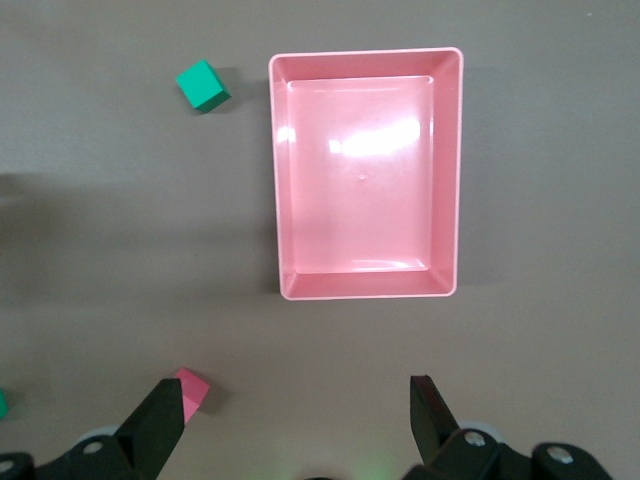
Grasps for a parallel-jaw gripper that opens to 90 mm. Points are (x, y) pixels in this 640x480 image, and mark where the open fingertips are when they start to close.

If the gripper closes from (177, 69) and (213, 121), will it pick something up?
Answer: Yes

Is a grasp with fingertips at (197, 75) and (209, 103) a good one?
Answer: No

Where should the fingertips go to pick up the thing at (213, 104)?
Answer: [[186, 101], [227, 75]]

